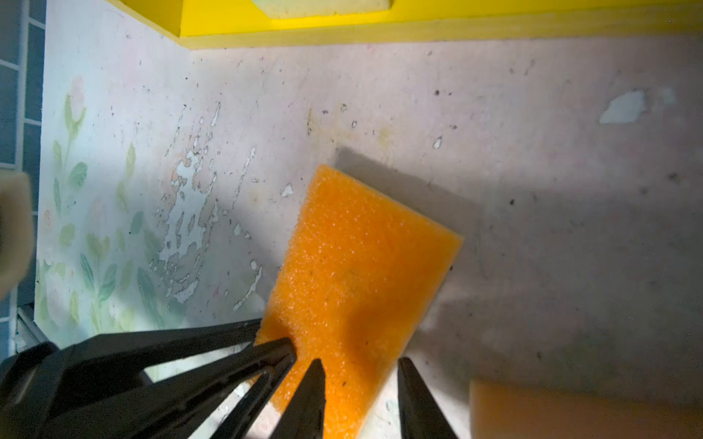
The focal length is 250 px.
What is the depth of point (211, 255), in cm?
18.0
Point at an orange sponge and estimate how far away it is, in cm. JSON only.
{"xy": [369, 256], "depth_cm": 10.4}
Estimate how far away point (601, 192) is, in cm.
8.6
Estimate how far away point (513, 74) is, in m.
0.097
